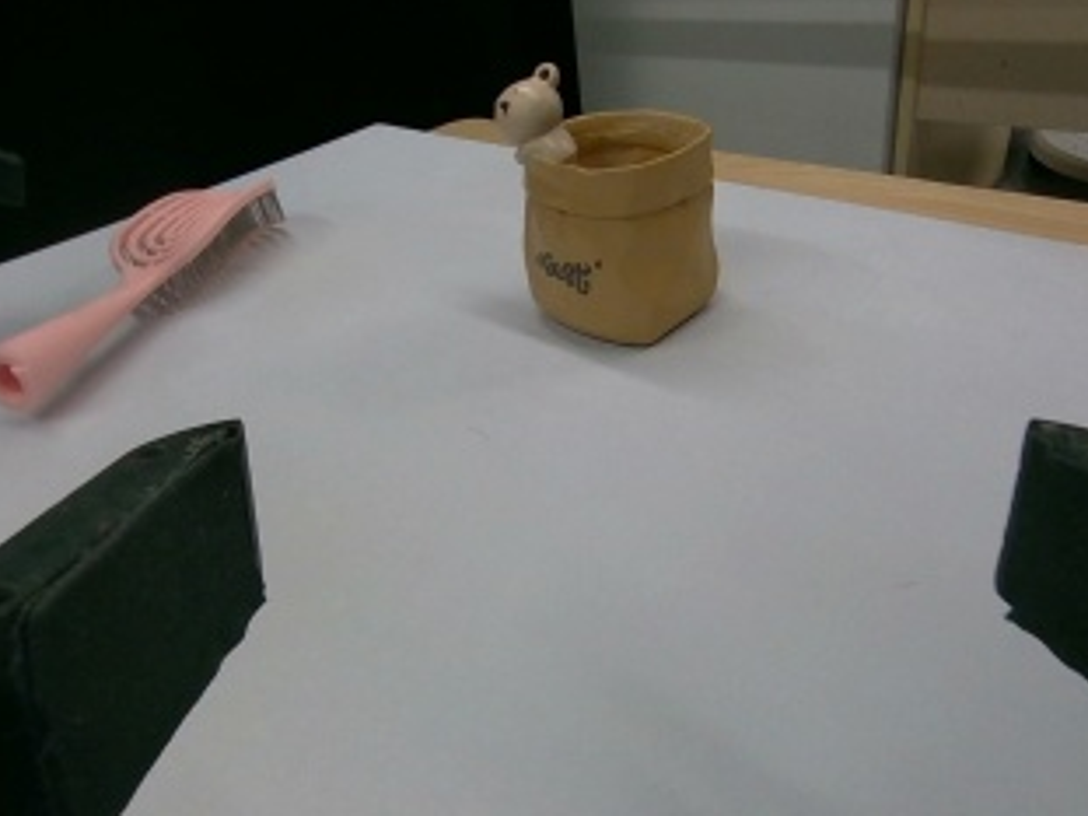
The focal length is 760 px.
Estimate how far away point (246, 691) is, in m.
0.204
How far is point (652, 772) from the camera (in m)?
0.170
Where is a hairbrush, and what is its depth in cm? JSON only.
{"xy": [176, 239], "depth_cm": 42.3}
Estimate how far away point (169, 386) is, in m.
0.350
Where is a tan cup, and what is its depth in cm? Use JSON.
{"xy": [617, 208], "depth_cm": 28.3}
